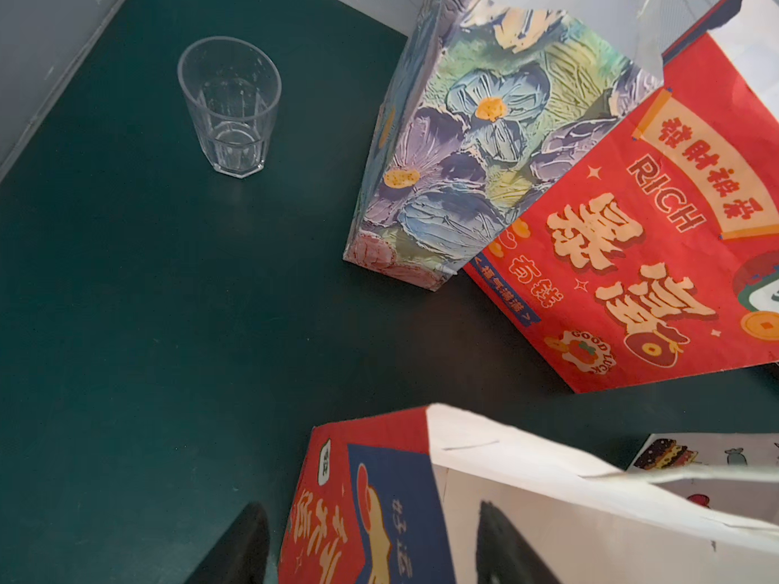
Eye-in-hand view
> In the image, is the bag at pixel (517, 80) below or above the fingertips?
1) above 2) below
1)
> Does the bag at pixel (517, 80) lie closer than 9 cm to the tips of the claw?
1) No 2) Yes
1)
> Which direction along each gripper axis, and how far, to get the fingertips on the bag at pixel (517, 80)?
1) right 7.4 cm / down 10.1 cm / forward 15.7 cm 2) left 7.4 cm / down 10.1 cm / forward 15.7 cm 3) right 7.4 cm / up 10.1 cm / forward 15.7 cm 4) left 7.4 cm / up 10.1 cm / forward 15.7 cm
3)
